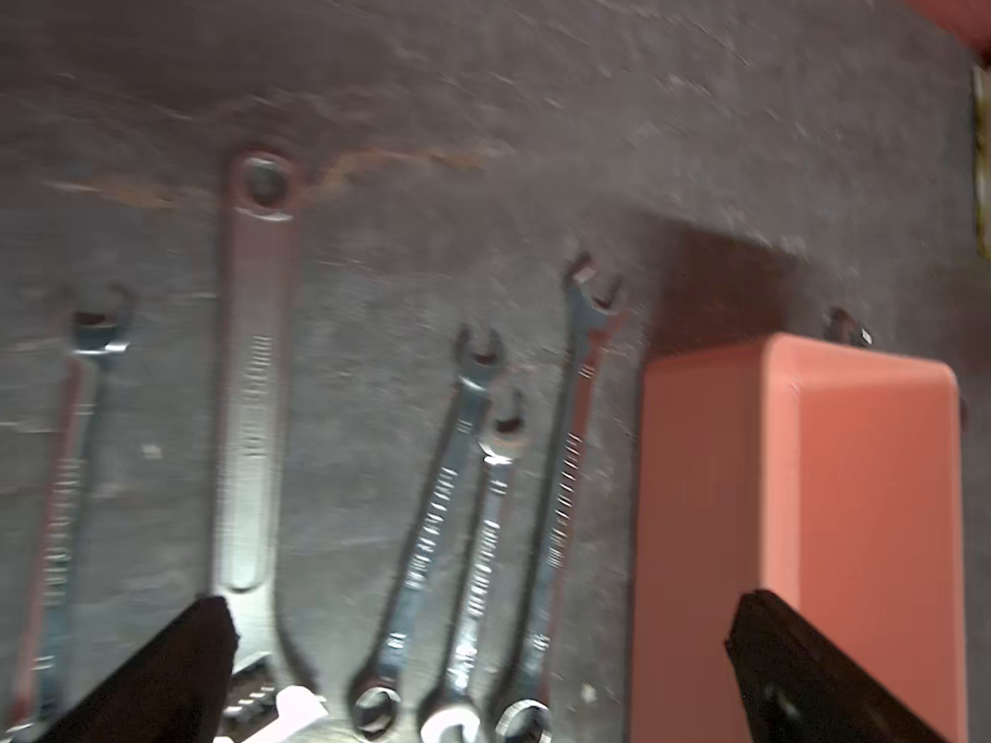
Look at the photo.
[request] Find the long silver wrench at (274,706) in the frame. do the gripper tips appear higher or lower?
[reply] higher
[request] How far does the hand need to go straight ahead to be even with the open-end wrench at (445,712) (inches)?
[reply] 2.8
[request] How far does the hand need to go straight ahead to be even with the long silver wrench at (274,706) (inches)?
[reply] 2.0
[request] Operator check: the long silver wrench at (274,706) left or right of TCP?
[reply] left
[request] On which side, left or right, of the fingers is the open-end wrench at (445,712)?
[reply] left
